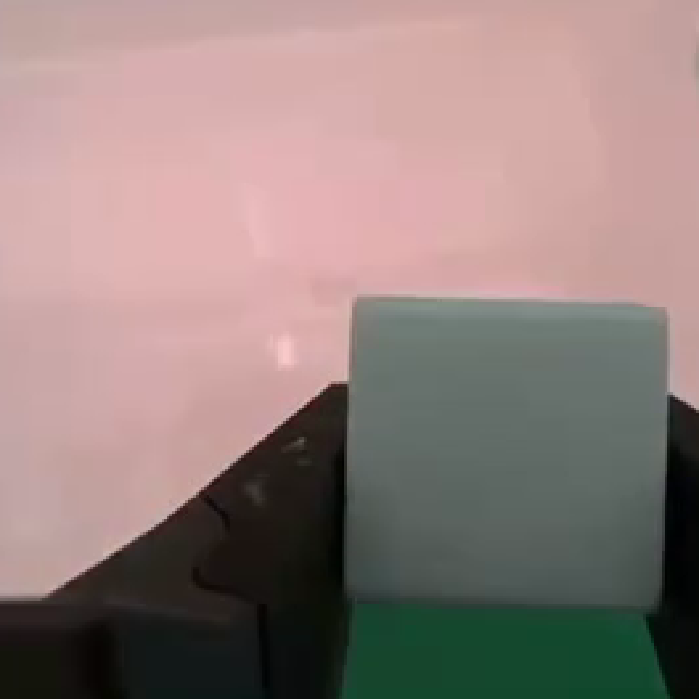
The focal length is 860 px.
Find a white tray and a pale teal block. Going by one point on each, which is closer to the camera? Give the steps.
White tray: at (139, 78), depth ≈ 21.8 cm
Pale teal block: at (509, 390), depth ≈ 8.6 cm
Depths: 8.6 < 21.8
Closer to the camera: pale teal block
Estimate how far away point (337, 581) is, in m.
0.08
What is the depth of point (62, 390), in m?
0.20
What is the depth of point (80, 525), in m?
0.20
